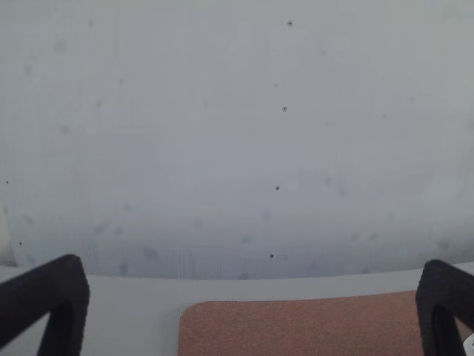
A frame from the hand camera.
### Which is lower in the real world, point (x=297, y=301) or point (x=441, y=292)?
Point (x=297, y=301)

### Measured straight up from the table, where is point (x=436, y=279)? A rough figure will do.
Approximately 26 cm

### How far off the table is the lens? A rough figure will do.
Approximately 31 cm

